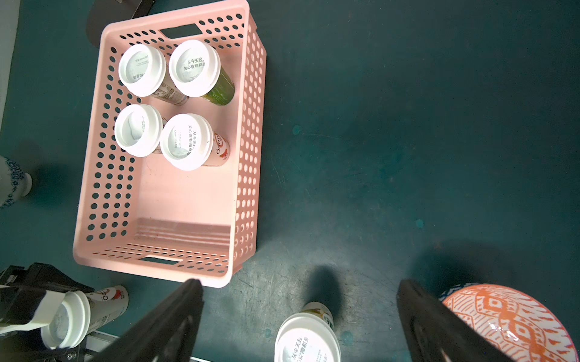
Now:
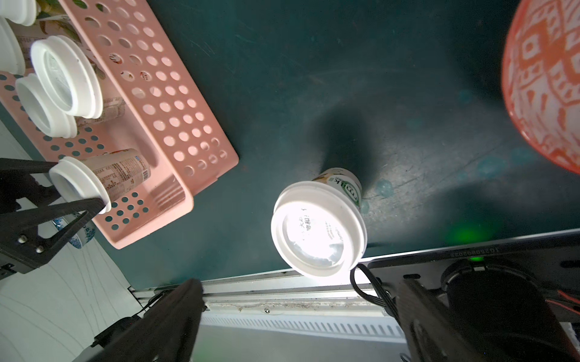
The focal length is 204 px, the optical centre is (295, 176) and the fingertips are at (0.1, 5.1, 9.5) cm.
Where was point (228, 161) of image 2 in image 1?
[250, 252]
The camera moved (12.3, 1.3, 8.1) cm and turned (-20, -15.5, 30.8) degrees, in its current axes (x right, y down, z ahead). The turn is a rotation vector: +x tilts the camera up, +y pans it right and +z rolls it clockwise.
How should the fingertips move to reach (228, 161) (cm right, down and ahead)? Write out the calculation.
In image 1: (250, 252)
Lens distortion: small
With the camera's turn undone = (250, 252) rotated by (20, 15.5, -30.8) degrees = (329, 177)
Disparity in x = 329 − 228 = 101 px
Pixels from centre = 329 − 295 = 34 px
Depth = (focal length × move right − pixels from centre × move ahead) ÷ disparity = (204 × 12.3 − 34 × 8.1) ÷ 101 = (2509.2 − 275.4) ÷ 101 = 2233.8 ÷ 101 = 22.1 cm
Right of the camera = (x − centre x) × depth ÷ focal length = (228 − 295) × 22.1 ÷ 204 = -7.3 cm
Down from the camera = (y − centre y) × depth ÷ focal length = (161 − 176) × 22.1 ÷ 204 = -1.6 cm
From the fingertips = (right, down, depth) − fingertips = (-7.3, -1.6, 22.1) − (0.1, 5.1, 9.5) = (-7.4, -6.7, 12.6) cm
Would the fingertips close on that exact spot? no
